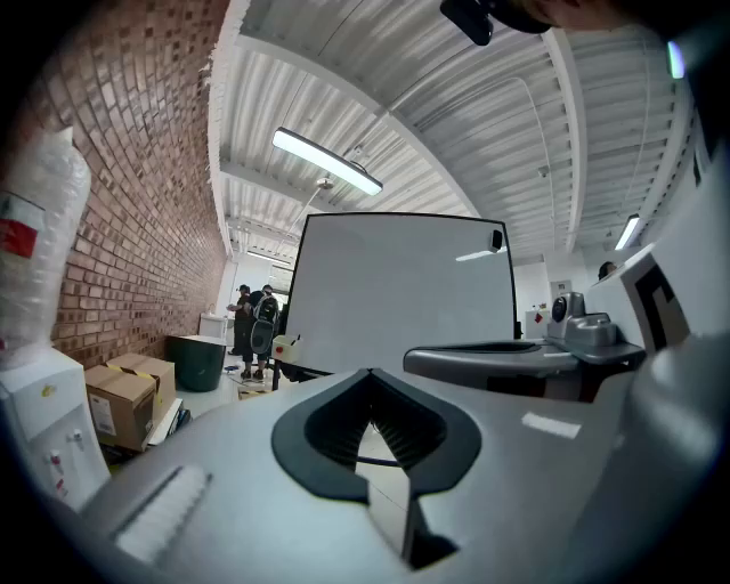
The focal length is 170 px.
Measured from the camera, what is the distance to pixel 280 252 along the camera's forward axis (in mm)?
4643

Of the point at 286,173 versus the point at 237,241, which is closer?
the point at 286,173

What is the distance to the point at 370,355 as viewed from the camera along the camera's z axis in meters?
0.799

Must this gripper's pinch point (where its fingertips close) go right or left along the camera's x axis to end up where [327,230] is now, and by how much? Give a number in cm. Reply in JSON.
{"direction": "left", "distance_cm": 23.6}

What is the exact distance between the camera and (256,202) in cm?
276.6

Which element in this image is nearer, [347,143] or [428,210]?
[347,143]

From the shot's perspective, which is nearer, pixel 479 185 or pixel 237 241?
pixel 479 185

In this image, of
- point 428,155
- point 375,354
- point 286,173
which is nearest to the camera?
point 375,354

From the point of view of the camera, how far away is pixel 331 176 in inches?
85.31

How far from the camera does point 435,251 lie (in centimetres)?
87.1

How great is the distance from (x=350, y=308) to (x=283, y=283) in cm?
454.9

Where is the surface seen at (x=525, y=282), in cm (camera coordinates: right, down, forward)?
(371.9, -16.6, 317.0)

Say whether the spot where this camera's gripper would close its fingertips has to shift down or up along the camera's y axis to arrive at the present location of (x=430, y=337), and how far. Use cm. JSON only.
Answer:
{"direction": "down", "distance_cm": 17.5}

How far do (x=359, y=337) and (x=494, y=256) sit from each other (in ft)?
2.797

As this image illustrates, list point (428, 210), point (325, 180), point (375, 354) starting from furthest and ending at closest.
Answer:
point (428, 210) > point (325, 180) > point (375, 354)

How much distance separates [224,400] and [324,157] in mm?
2811

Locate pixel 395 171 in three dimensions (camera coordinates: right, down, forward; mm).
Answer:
(388, -1560, 2000)

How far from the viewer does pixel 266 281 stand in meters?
4.544

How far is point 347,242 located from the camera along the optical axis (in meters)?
0.957

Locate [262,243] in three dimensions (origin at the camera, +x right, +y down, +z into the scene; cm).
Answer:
(-285.0, -127.5, 427.3)

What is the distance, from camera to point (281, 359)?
0.742 metres

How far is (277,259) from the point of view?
4628 millimetres

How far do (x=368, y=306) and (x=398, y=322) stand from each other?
0.167 m

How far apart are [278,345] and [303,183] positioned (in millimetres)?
2521

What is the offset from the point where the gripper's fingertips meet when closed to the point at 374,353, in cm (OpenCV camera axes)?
(3.5, 25.4, 68.9)

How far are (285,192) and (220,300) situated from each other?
11.488ft

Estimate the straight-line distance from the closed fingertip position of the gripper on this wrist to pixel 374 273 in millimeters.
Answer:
797
